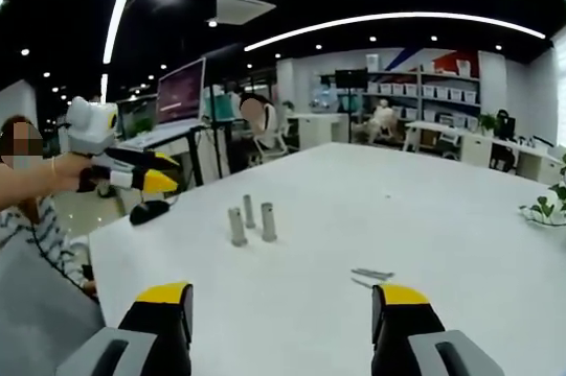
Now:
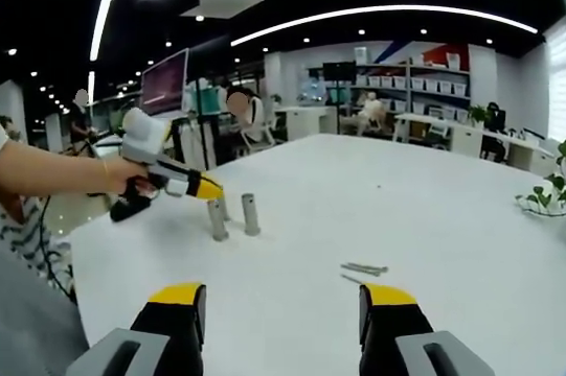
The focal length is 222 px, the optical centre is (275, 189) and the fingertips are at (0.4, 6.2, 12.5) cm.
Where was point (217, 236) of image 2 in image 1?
[236, 242]
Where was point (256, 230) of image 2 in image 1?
[273, 236]
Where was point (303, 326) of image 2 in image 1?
[317, 324]
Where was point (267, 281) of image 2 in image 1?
[283, 283]
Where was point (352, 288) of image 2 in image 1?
[361, 291]
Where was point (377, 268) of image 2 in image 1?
[383, 274]
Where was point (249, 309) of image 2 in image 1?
[266, 309]
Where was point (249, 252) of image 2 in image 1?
[266, 256]
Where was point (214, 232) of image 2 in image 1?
[234, 238]
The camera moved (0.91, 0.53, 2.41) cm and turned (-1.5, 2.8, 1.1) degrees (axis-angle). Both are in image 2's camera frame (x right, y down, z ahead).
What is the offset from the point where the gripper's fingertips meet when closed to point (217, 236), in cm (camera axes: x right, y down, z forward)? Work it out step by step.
In image 1: (236, 242)
Lens distortion: small
With the camera's turn undone = (236, 242) rotated by (1.5, -2.8, -1.1) degrees = (226, 237)
Disparity in x = 226 - 217 = 9 px, too small to triangulate
Depth ≈ 33.4 cm
Right of the camera ≈ -9.2 cm
Down from the camera ≈ 7.4 cm
Offset = (right, down, depth) - fingertips = (-9.2, 7.4, 33.4) - (0.4, 6.2, 12.5) = (-9.6, 1.2, 20.9) cm
Between the fingers? no
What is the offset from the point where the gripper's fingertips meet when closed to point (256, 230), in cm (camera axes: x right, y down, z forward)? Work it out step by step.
In image 1: (273, 236)
Lens distortion: small
With the camera's turn undone = (273, 236) rotated by (1.5, -2.8, -1.1) degrees = (263, 230)
Disparity in x = 263 - 256 = 7 px, too small to triangulate
Depth ≈ 34.6 cm
Right of the camera = (x - centre x) * depth / focal length = (256 - 275) * 34.6 / 222 = -3.0 cm
Down from the camera = (y - centre y) * depth / focal length = (230 - 189) * 34.6 / 222 = 6.4 cm
Offset = (right, down, depth) - fingertips = (-3.0, 6.4, 34.6) - (0.4, 6.2, 12.5) = (-3.4, 0.2, 22.1) cm
Between the fingers? no
